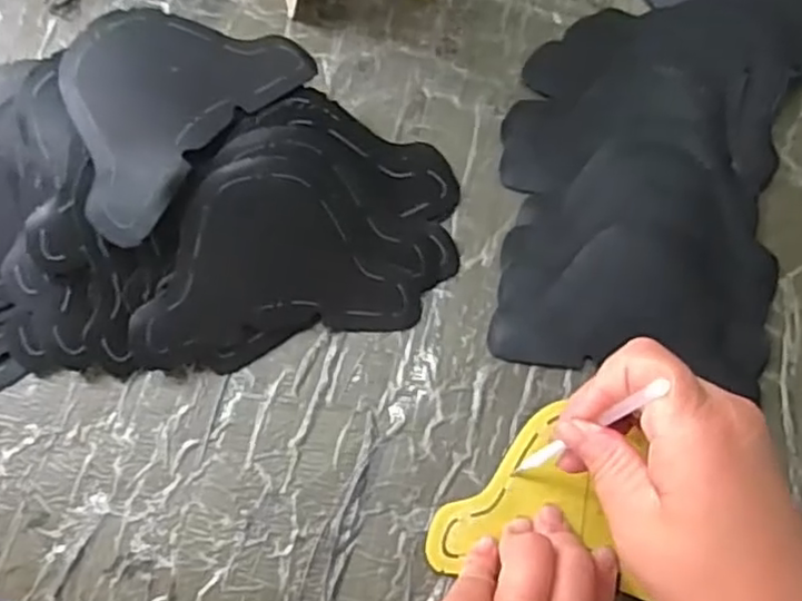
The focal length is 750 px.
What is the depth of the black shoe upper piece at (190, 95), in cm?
35.5
